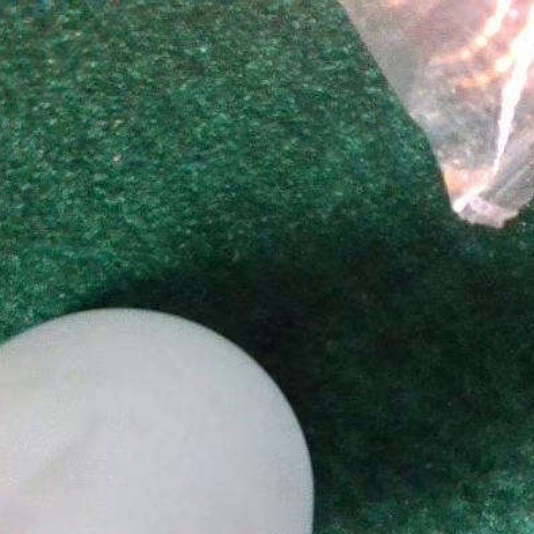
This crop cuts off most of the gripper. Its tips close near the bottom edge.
The side of the gripper that the tumbler at column 87, row 494 is on is the left.
In the eye-in-hand camera, the up/down gap between the gripper's aim and the tumbler at column 87, row 494 is 2.4 cm up.
